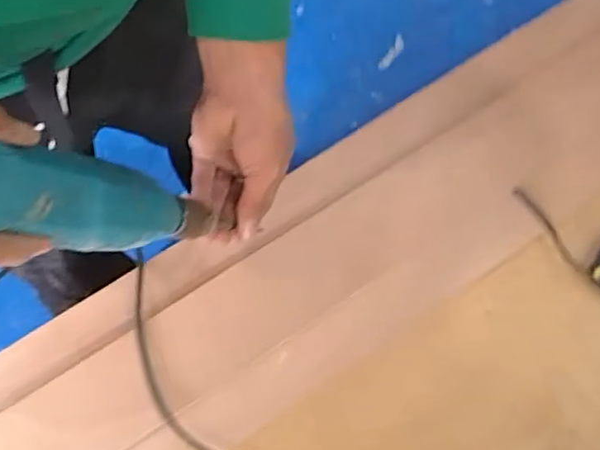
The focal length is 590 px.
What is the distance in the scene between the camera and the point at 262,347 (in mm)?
706

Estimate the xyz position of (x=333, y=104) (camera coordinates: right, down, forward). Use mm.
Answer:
(83, -302, 1463)

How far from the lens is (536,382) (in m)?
0.699

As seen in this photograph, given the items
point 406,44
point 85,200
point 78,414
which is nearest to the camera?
point 85,200

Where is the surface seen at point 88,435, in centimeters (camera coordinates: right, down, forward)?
(-21.2, 21.2, 58.9)

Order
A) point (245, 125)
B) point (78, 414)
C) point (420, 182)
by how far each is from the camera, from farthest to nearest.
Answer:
point (420, 182) → point (78, 414) → point (245, 125)

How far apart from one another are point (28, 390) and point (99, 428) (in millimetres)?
90

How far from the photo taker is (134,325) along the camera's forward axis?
62.6 cm

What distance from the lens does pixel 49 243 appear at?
0.349 m

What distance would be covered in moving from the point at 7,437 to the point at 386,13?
132.2 cm

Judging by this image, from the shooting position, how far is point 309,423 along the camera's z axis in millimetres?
703

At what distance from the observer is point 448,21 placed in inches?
58.19

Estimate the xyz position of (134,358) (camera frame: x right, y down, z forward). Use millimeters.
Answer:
(-174, 140, 615)

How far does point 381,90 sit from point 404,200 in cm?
82.2

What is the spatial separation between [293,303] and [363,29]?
3.378 ft

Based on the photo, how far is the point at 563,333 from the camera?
689 millimetres

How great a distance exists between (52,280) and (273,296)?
0.278 meters

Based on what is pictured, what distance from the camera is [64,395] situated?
606 millimetres

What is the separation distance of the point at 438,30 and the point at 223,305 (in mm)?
1072

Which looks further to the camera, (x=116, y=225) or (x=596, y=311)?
(x=596, y=311)

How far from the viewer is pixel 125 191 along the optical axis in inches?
15.14

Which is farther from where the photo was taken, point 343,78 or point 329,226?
point 343,78

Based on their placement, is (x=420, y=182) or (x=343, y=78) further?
(x=343, y=78)
